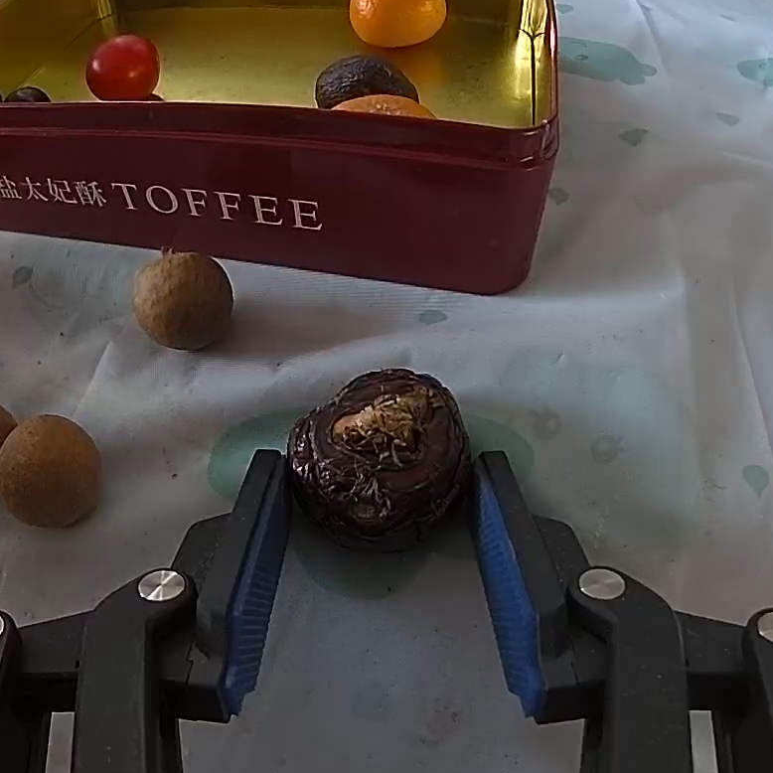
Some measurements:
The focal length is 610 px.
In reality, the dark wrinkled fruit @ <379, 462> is 3.5 centimeters wide.
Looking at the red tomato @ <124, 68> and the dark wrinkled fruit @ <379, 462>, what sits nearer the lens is the dark wrinkled fruit.
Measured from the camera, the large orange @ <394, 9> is 23.2 centimeters away.
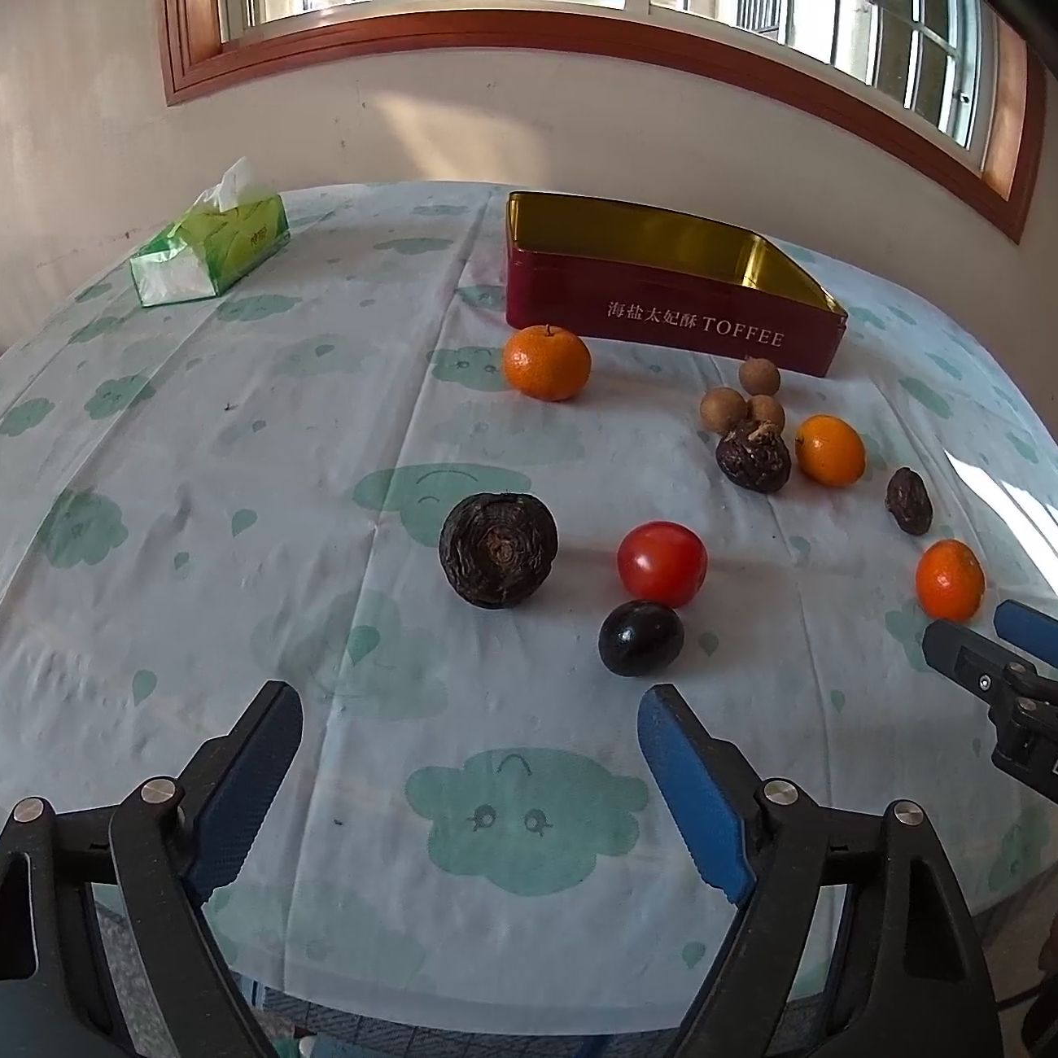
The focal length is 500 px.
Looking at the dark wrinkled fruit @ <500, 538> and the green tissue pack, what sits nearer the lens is the dark wrinkled fruit.
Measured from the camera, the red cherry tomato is 15.0 centimeters away.
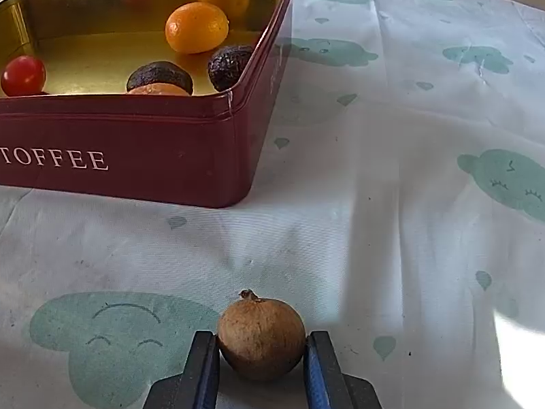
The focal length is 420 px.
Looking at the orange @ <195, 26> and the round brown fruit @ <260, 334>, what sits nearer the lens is the round brown fruit.
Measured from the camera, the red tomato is 21.6 centimeters away.
